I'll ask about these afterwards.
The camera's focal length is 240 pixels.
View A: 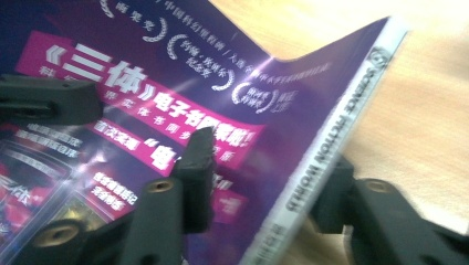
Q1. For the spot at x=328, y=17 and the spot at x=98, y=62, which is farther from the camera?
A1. the spot at x=328, y=17

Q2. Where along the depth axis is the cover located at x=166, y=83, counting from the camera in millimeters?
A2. 137 mm

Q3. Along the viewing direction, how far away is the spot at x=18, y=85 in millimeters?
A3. 110 mm

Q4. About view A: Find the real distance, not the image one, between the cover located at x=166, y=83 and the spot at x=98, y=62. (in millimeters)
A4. 35 mm

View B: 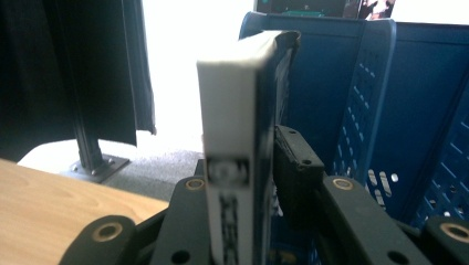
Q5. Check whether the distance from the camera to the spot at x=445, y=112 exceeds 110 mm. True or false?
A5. true

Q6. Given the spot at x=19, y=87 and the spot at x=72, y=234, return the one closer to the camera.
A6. the spot at x=72, y=234

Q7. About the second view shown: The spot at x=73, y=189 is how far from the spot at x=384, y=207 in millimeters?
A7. 447 mm

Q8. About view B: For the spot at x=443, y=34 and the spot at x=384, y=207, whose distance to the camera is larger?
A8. the spot at x=384, y=207

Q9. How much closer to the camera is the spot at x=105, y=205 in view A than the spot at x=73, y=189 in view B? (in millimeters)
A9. 282 mm

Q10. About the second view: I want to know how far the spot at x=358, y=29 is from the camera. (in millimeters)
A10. 193 mm

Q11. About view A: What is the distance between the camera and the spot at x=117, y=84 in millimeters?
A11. 132 mm

